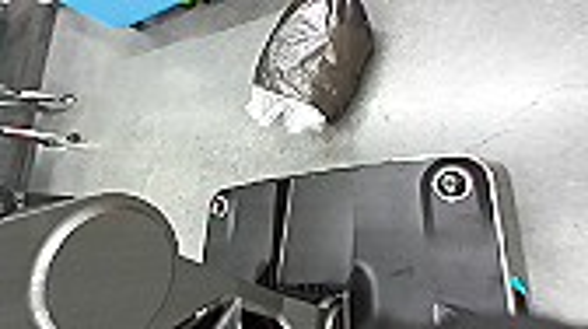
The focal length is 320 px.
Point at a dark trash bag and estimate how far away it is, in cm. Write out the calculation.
Position in the image: (320, 57)
Endpoints: (268, 49), (358, 79)
Span in pixels = sqrt((358 - 268)**2 + (79 - 49)**2) = 95 px
True span ~ 26.1 cm
Distance = focal length * true span / span in pixels = 320 * 26.1 / 95 = 87.9 cm
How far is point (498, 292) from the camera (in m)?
0.429
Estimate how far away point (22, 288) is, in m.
0.229
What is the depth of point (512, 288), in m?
0.429
